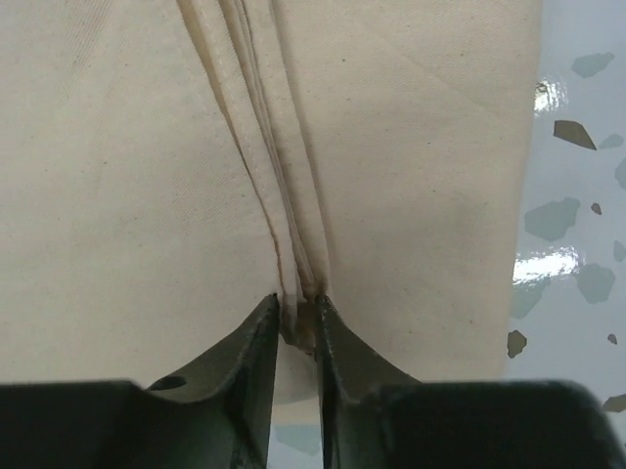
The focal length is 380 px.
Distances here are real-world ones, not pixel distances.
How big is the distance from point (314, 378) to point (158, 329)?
0.071 meters

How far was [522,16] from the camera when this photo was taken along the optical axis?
122mm

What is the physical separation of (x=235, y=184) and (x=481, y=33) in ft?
0.319

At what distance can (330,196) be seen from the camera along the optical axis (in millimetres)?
143

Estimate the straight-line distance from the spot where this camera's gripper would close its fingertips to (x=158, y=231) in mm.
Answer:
61

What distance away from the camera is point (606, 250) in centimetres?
15.2

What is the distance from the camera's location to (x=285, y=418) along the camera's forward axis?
0.577ft

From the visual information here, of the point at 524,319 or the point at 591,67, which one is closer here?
the point at 591,67

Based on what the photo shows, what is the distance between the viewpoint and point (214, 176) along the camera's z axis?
0.138 m

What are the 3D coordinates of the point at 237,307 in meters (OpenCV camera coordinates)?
(-0.034, 0.029, 0.157)

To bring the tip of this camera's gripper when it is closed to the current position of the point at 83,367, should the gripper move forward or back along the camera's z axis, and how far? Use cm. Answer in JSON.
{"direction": "forward", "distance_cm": 2.8}

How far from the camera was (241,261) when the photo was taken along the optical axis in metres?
0.149

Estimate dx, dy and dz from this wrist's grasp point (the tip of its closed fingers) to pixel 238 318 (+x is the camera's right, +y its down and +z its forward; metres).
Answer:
(-0.026, 0.009, 0.011)

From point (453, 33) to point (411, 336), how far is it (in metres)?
0.114

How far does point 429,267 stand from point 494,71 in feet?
0.238

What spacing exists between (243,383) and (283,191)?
79 millimetres

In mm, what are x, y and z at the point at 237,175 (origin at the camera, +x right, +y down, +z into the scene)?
(-30, -22, 137)

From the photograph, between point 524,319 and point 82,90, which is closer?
point 82,90

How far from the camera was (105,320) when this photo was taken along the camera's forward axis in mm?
167

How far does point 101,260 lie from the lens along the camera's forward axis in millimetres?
156

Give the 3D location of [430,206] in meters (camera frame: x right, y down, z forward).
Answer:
(0.041, -0.011, 0.140)

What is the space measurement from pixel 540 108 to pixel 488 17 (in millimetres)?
43

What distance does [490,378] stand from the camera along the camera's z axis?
0.164 meters

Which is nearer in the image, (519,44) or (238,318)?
(519,44)

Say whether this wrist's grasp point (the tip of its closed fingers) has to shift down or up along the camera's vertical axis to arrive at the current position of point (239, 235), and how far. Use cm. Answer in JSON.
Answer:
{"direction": "up", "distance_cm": 2.5}
